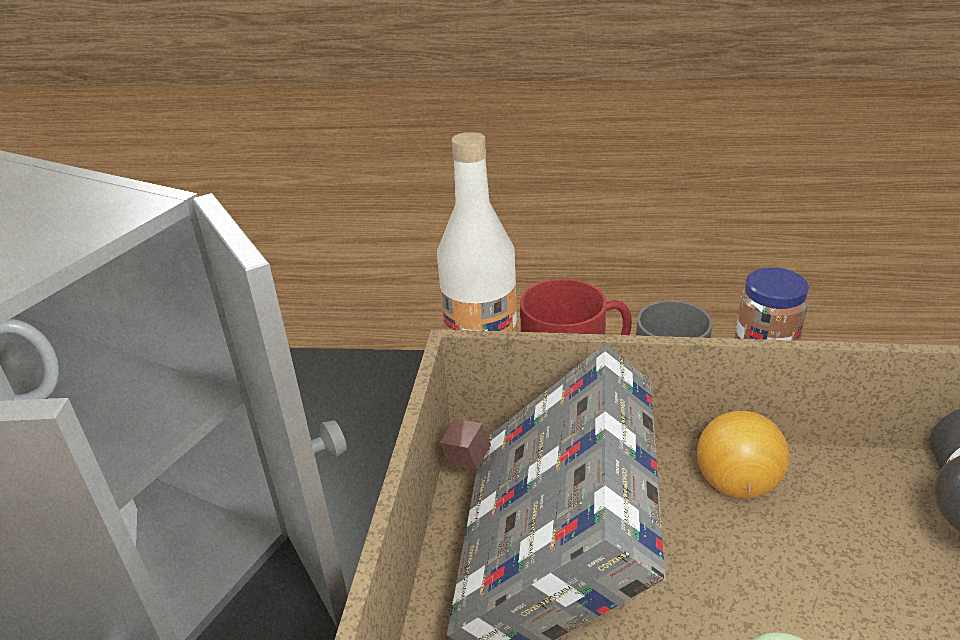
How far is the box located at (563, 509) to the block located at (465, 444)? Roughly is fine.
Roughly 0.16 m
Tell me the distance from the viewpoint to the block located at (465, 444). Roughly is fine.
Roughly 0.70 m
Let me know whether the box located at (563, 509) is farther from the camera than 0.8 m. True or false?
False
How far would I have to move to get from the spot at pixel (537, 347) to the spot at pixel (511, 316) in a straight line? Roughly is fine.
Roughly 0.05 m
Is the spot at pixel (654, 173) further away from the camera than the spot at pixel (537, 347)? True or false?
True
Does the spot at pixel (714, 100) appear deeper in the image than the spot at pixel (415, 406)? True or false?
True
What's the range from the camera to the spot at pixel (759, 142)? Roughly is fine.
Roughly 3.28 m
